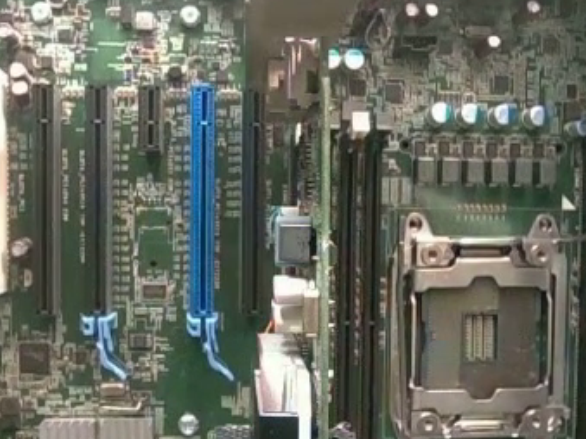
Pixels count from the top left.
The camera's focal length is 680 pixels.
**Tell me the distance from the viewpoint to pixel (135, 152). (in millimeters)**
270 millimeters or so.

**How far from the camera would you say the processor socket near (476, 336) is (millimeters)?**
Close to 287 millimeters.

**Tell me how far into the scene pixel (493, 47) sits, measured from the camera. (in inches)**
Pixel (493, 47) sits about 11.0 inches away.

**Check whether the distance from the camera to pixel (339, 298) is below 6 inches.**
no

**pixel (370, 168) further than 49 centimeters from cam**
no

